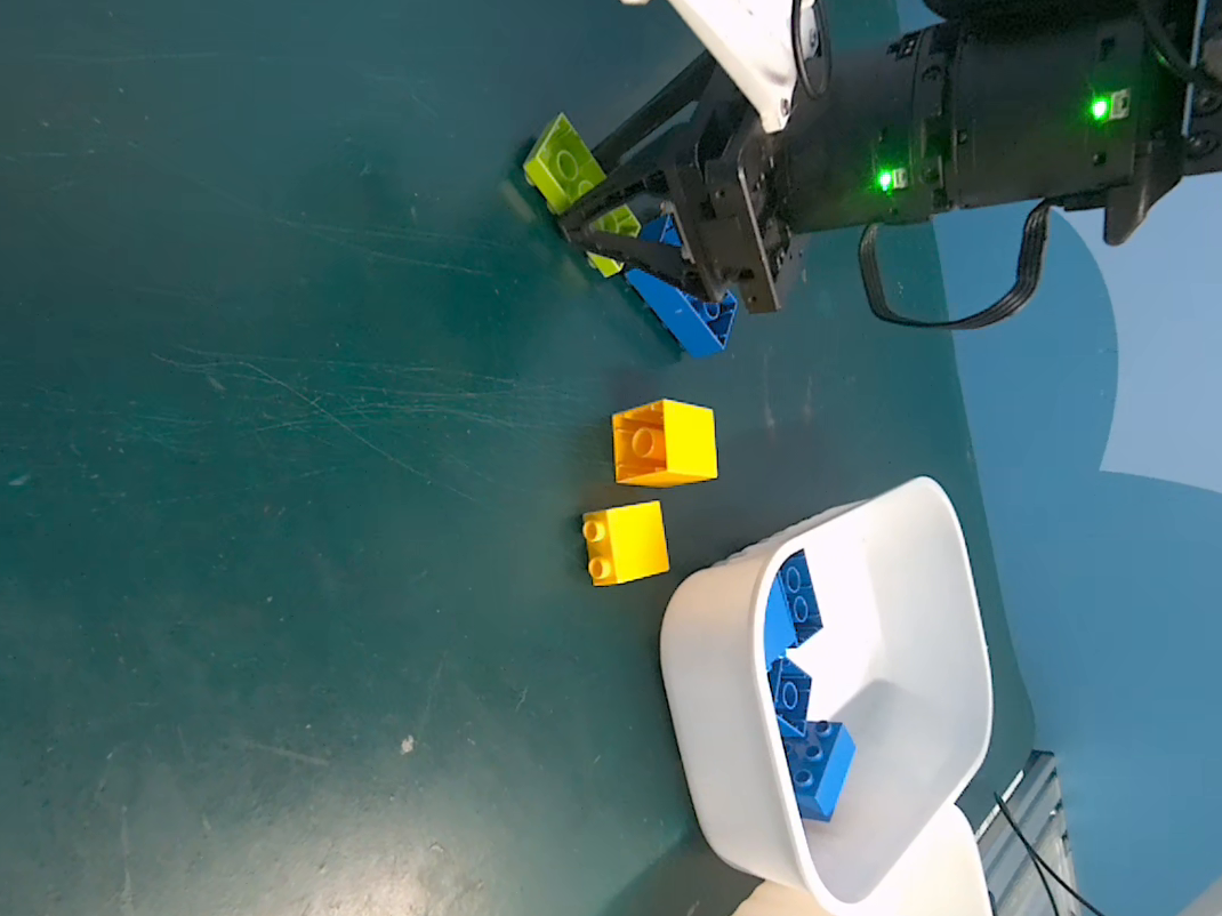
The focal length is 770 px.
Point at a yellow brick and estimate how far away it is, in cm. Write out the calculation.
Position in the image: (659, 436)
Edge pixels: (613, 447), (714, 439)
Apparent size = √((714 − 613)² + (447 − 439)²) = 101 px
True size ≈ 4.9 cm
Distance = focal length × true size ÷ apparent size = 770 × 4.9 ÷ 101 = 37.4 cm
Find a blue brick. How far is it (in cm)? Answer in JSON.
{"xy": [819, 760], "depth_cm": 39.7}
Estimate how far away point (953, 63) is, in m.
0.236
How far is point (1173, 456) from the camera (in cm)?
62.2
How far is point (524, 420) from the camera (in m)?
0.332
